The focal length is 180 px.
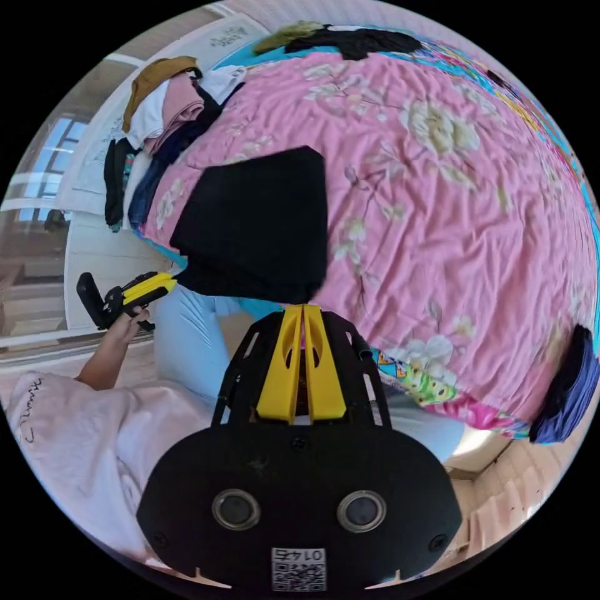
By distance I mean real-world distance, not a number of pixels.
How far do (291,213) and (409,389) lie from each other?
35.8cm

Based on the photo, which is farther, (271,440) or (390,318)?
(390,318)

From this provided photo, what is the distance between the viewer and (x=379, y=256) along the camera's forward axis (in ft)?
0.77

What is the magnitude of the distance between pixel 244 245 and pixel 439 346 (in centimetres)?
35.5

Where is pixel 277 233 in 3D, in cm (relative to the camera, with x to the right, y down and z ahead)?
(-3.3, -11.7, 27.1)

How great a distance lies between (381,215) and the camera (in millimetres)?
230

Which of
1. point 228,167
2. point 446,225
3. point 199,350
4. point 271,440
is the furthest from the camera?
point 199,350

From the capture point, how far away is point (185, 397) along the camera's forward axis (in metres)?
0.30

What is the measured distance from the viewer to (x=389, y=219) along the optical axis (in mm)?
227

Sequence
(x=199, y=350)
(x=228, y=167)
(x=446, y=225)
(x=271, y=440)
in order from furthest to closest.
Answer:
(x=199, y=350), (x=228, y=167), (x=446, y=225), (x=271, y=440)

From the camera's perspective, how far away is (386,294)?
0.765ft

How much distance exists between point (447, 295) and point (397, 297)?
0.07 m

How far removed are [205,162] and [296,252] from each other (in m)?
0.41

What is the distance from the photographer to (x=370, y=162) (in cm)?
22.7

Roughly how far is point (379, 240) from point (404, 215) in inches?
2.36

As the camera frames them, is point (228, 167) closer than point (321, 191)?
No

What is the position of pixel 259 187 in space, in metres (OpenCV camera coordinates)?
(-0.073, -0.220, 0.279)

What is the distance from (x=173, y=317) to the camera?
16.19 inches

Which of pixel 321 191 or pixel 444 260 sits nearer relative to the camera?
pixel 444 260

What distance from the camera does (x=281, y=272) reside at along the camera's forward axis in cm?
27.2

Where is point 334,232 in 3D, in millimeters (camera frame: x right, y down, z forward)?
(56, -113, 257)

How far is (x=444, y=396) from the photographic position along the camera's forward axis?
22.3 centimetres

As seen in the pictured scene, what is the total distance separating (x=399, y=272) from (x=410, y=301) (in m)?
0.04
